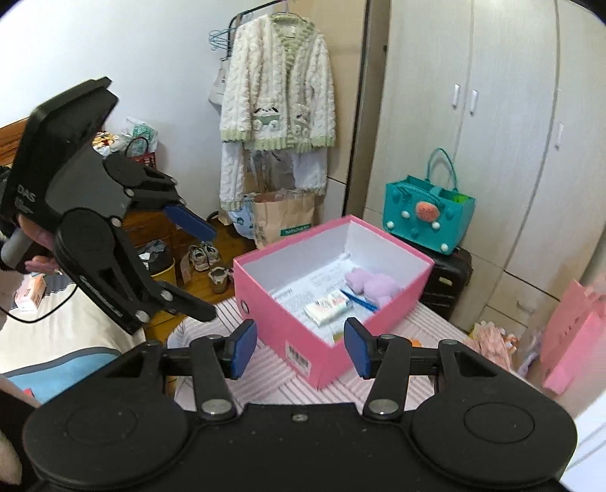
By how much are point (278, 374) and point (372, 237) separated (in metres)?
0.323

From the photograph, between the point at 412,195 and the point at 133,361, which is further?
the point at 412,195

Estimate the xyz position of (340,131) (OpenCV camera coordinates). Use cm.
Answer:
(21.1, -66.9, 132.3)

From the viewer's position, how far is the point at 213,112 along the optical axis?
1.506m

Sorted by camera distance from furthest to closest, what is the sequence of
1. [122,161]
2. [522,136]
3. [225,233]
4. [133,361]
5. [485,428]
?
[225,233] → [522,136] → [122,161] → [133,361] → [485,428]

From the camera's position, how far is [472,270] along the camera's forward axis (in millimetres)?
963

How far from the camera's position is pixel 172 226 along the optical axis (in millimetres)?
1361

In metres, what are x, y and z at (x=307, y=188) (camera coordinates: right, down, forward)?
(0.044, -0.399, 1.498)

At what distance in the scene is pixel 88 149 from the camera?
16.2 centimetres

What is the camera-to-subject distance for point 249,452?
0.044 meters

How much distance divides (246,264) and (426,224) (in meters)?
0.742

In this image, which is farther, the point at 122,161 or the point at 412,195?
the point at 412,195

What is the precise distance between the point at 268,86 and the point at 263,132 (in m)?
0.211

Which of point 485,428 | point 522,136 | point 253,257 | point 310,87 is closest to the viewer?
point 485,428

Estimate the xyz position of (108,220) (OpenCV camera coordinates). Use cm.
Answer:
(-13.3, -2.9, 16.3)

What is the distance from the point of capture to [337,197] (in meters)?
1.518

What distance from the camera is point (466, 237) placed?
1.012m

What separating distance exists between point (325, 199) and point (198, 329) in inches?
50.11

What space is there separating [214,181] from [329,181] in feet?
2.568

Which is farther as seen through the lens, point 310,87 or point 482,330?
point 310,87

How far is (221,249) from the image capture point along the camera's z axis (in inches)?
70.46

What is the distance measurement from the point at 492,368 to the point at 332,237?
0.511 m

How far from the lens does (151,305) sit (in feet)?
0.529
